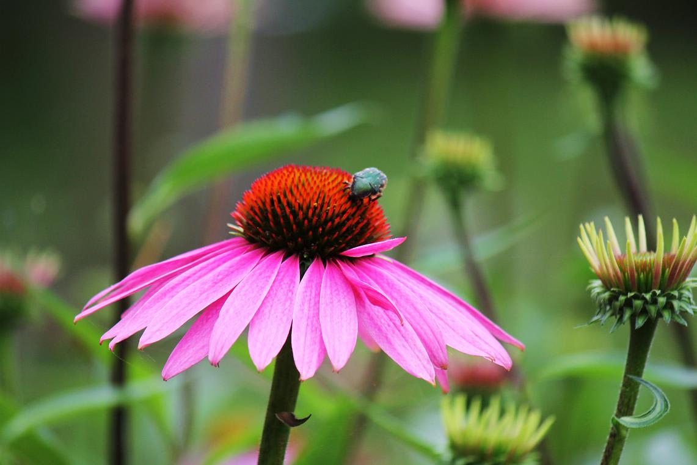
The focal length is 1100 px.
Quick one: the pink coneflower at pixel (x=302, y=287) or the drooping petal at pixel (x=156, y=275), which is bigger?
the pink coneflower

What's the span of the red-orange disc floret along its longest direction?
~3.4 centimeters

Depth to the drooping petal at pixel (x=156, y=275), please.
~23.3 centimeters

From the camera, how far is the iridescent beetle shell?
~24.7 centimeters

